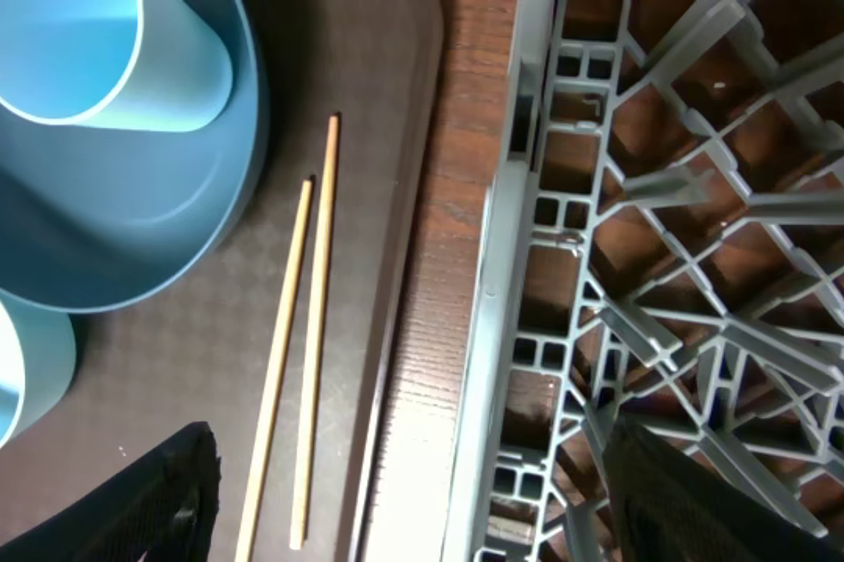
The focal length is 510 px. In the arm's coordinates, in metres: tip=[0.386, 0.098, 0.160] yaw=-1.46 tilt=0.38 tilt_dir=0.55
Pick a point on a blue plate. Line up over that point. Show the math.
Blue plate: pixel (78, 211)
Where the gripper would land: (456, 370)
Error right in the picture ≈ -0.228 m
Error up in the picture ≈ 0.056 m
Picture right, in the arm's axes = (cos(yaw), sin(yaw)) = (cos(-1.46), sin(-1.46)) = (0.111, -0.994)
Picture up, in the arm's axes = (-sin(yaw), cos(yaw)) = (0.994, 0.111)
Move = error right * picture right + error up * picture up = -0.228 * (0.111, -0.994) + 0.056 * (0.994, 0.111) = (0.030, 0.233) m
New position = tip + move = (0.386, 0.098) + (0.030, 0.233) = (0.416, 0.331) m
Length of the move = sqrt(0.030^2 + 0.233^2) = 0.235 m
Already lined up (within 0.02 m)? 0.235 >= 0.02, so no
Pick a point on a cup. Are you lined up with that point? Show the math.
Cup: pixel (89, 63)
Where the gripper would land: (456, 370)
Error right in the picture ≈ -0.176 m
Error up in the picture ≈ 0.121 m
Picture right, in the arm's axes = (cos(yaw), sin(yaw)) = (cos(-1.46), sin(-1.46)) = (0.111, -0.994)
Picture up, in the arm's axes = (-sin(yaw), cos(yaw)) = (0.994, 0.111)
Move = error right * picture right + error up * picture up = -0.176 * (0.111, -0.994) + 0.121 * (0.994, 0.111) = (0.101, 0.188) m
New position = tip + move = (0.386, 0.098) + (0.101, 0.188) = (0.487, 0.286) m
Length of the move = sqrt(0.101^2 + 0.188^2) = 0.213 m
Lined up (within 0.02 m)? 0.213 >= 0.02, so no
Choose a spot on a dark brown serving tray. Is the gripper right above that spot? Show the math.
Dark brown serving tray: pixel (177, 350)
Where the gripper would land: (456, 370)
Error right in the picture ≈ -0.172 m
Error up in the picture ≈ -0.024 m (as if seen from straight overhead; perspective puts the point's pixel above the landing spot)
Picture right, in the arm's axes = (cos(yaw), sin(yaw)) = (cos(-1.46), sin(-1.46)) = (0.111, -0.994)
Picture up, in the arm's axes = (-sin(yaw), cos(yaw)) = (0.994, 0.111)
Move = error right * picture right + error up * picture up = -0.172 * (0.111, -0.994) + (-0.024) * (0.994, 0.111) = (-0.043, 0.168) m
New position = tip + move = (0.386, 0.098) + (-0.043, 0.168) = (0.343, 0.266) m
Length of the move = sqrt((-0.043)^2 + 0.168^2) = 0.173 m
Lined up (within 0.02 m)? 0.173 >= 0.02, so no
